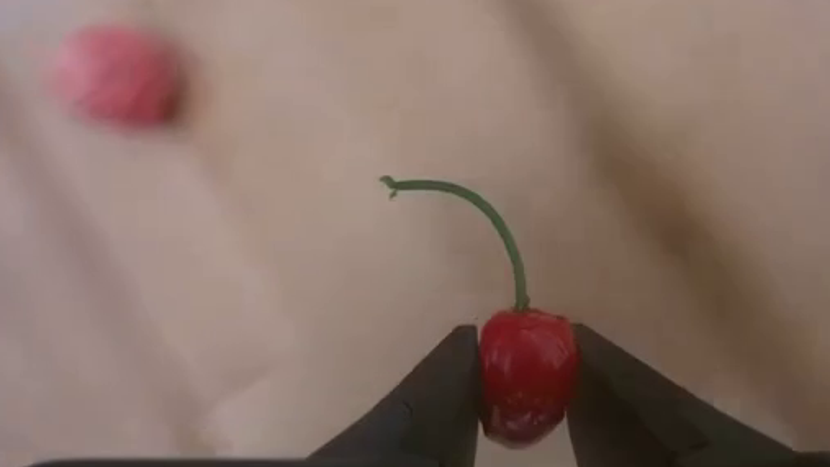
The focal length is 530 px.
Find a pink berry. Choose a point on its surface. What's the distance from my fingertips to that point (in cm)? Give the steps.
Where the fingertips would meet: pixel (525, 340), depth ≈ 10.9 cm
Pink berry: pixel (115, 68), depth ≈ 12.9 cm
Ahead = object depth − fingertip depth = 12.9 − 10.9 = 2.0 cm
Right of the fingertips ≈ -9.9 cm
Down from the fingertips ≈ -6.3 cm
Straight-line distance = √(ahead² + right² + down²) = √(2.0² + (-9.9)² + (-6.3)²) = 11.9 cm
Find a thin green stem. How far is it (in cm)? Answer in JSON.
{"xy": [410, 184], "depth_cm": 12.3}
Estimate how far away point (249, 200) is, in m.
0.136
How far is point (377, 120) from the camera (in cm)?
12.3
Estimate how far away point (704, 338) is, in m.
0.109
